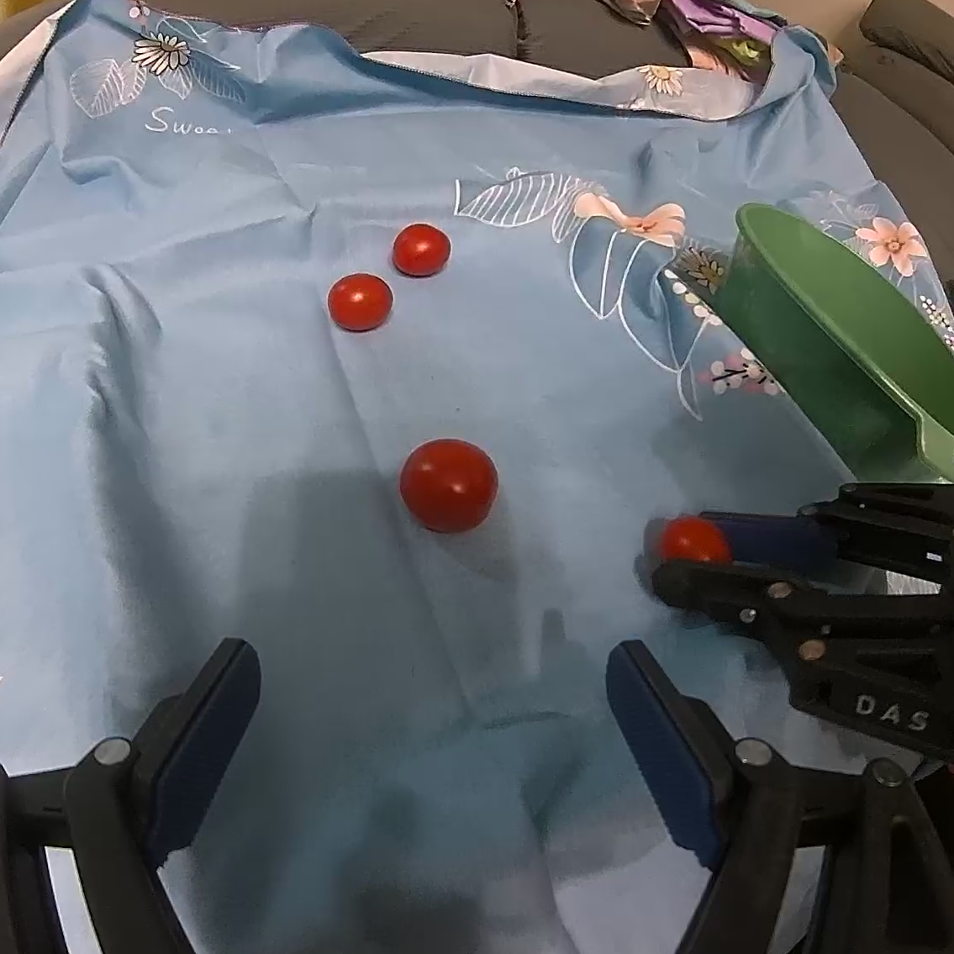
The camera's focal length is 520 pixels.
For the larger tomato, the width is 0.03 meters.
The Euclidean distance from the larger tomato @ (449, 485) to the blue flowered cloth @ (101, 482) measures 0.11 meters.
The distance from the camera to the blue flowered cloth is 0.14 meters.
